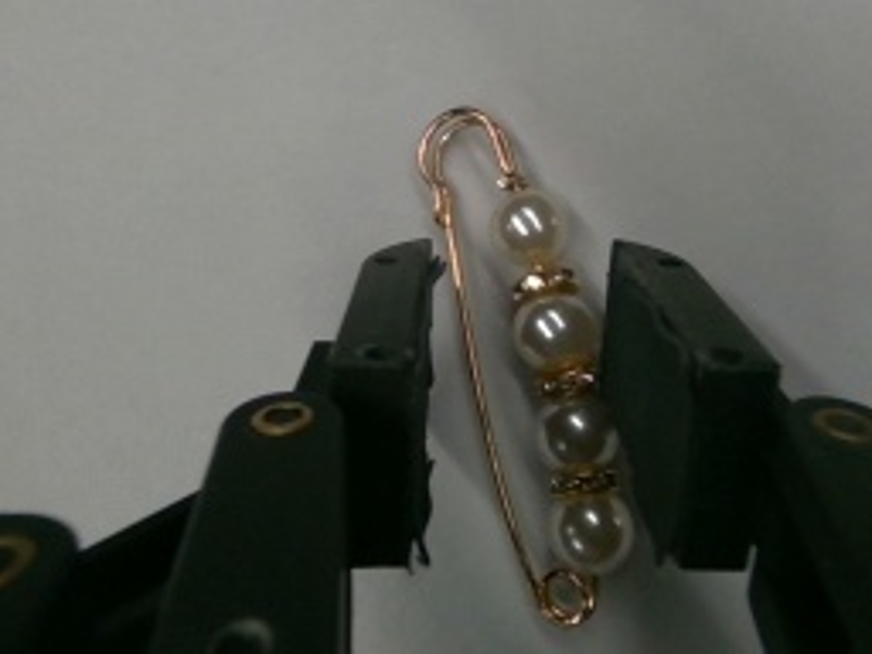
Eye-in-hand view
> Can you estimate how long the pearl earring is? Measure in cm. Number only.
7.4
> From where this photo was taken, how far away is the pearl earring? Measure in cm. Number only.
9.3
